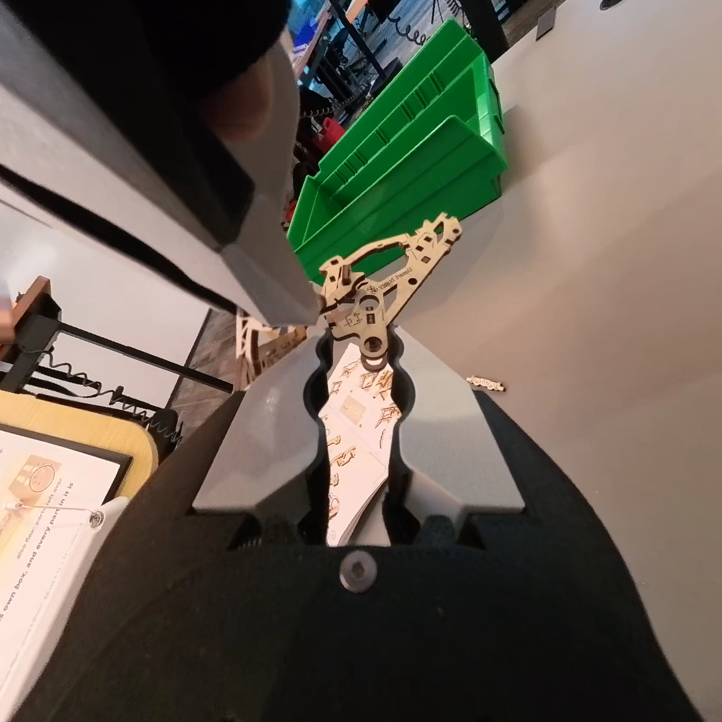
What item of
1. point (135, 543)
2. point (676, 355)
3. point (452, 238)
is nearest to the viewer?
point (135, 543)

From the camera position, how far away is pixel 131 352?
1.688 meters

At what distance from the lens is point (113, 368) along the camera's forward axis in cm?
369.1

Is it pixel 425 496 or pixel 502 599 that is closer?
pixel 502 599

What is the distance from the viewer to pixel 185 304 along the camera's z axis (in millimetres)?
4439

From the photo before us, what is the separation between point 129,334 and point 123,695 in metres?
4.863

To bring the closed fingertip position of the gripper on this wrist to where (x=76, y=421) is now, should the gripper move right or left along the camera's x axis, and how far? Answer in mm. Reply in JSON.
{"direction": "left", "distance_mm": 271}

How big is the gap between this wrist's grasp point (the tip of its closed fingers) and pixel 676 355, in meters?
0.176

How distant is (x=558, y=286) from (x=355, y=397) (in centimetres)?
21.9

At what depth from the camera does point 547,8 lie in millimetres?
1585

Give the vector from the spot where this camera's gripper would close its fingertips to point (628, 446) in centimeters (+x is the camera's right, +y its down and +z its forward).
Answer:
(14.7, 6.3, 1.5)

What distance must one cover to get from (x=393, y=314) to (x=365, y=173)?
0.457 m

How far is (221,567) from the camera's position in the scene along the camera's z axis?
0.049 meters

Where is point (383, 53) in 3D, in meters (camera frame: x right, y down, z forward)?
(0.263, -3.609, 3.556)

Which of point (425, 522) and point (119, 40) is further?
point (425, 522)

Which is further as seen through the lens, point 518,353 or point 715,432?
point 518,353

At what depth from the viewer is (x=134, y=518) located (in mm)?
60

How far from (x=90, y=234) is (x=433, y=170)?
0.296 meters

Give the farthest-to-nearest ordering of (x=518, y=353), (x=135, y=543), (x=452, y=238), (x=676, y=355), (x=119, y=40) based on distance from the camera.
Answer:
1. (x=518, y=353)
2. (x=676, y=355)
3. (x=452, y=238)
4. (x=135, y=543)
5. (x=119, y=40)

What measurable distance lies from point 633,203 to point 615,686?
0.940 feet

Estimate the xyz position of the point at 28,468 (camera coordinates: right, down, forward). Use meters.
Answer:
(-0.297, 0.096, 0.270)

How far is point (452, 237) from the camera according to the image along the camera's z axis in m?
0.137

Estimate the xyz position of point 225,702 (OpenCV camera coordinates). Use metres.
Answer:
(-0.017, 0.042, 0.037)

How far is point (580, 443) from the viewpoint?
0.598ft

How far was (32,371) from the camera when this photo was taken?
48.85 inches

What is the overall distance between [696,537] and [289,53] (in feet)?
12.320

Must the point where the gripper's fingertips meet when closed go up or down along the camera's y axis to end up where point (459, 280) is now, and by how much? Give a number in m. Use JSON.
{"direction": "up", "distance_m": 0.067}
